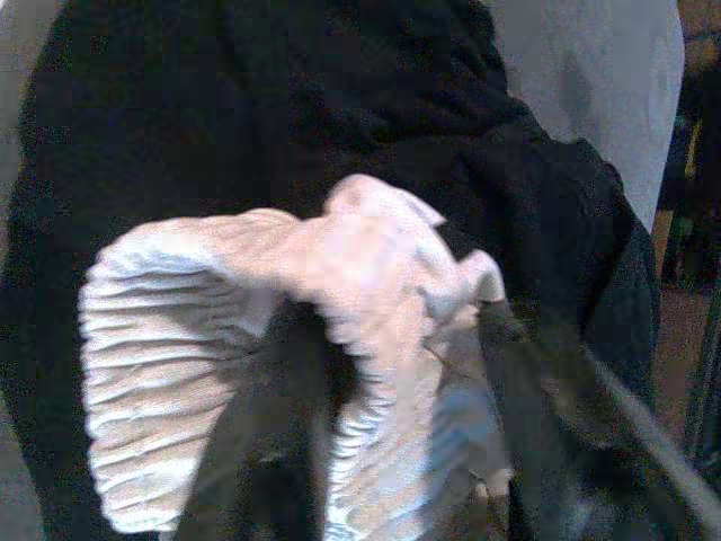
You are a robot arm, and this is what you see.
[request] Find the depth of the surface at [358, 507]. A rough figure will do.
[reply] Close to 10 cm.
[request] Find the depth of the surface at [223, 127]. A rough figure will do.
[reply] Close to 14 cm.
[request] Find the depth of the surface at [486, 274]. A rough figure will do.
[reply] Close to 11 cm.
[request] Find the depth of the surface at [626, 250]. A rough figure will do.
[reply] Close to 18 cm.
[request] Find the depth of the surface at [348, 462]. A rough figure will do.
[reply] Close to 9 cm.
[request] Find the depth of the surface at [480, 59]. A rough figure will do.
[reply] Close to 20 cm.
